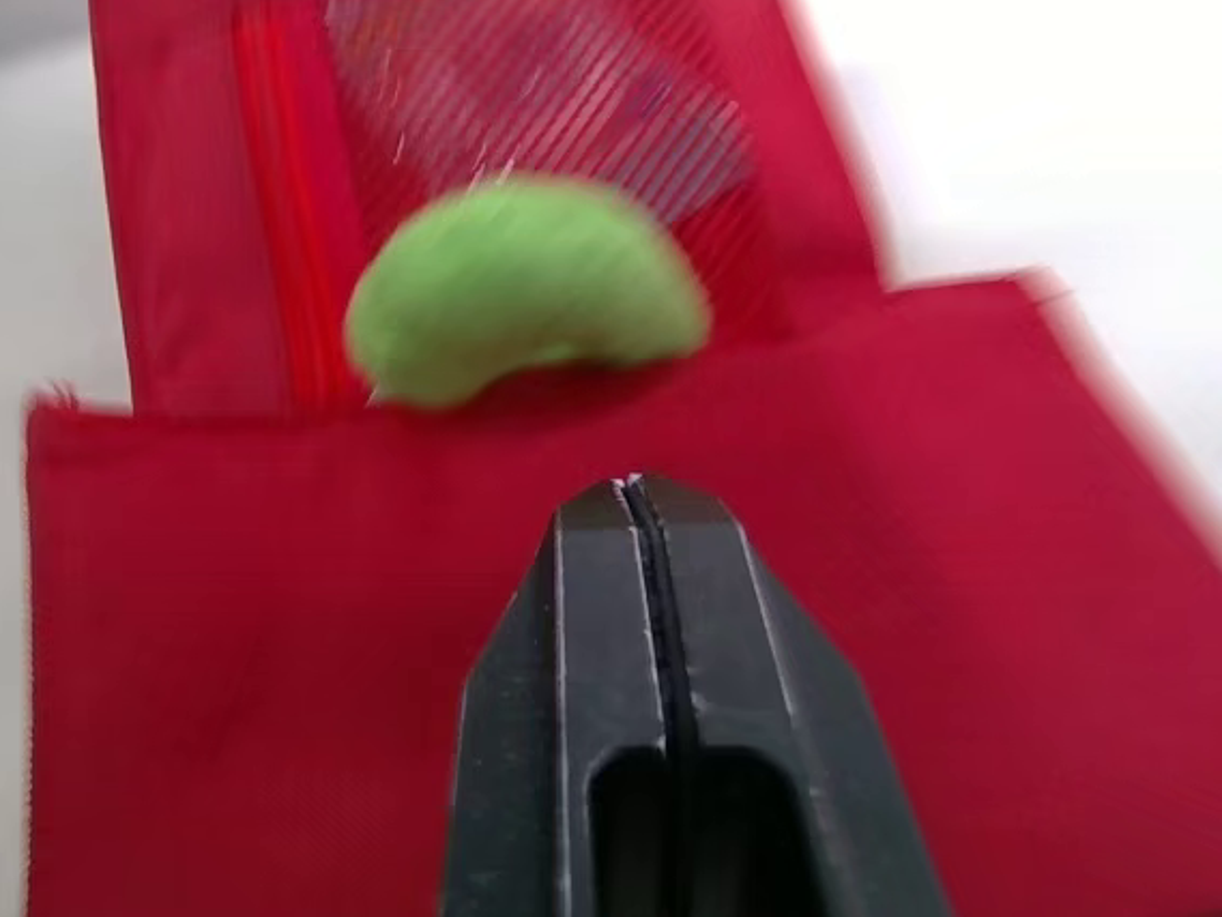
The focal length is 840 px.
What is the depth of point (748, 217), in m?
0.161
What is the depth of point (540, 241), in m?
0.118
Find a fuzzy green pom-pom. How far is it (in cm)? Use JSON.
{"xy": [522, 273], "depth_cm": 11.9}
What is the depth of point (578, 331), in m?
0.125
